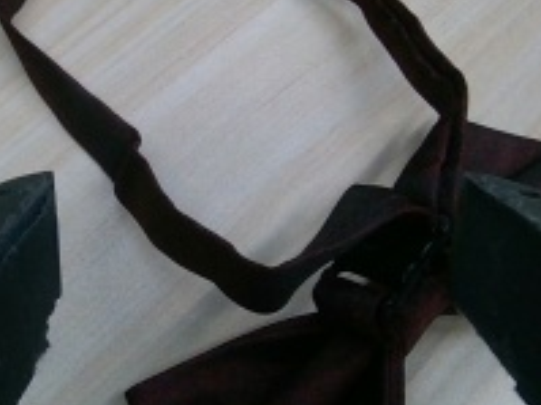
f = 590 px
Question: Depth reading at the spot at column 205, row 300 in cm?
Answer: 14.2

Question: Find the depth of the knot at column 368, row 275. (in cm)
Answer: 12.2

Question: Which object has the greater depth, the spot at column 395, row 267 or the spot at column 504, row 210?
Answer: spot at column 395, row 267

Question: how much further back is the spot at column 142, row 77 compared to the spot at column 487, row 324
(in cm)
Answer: 7.1

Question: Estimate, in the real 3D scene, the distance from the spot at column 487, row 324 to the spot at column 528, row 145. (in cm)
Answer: 7.3

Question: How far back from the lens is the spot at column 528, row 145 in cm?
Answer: 15.4

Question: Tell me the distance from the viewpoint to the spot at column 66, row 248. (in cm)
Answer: 14.4

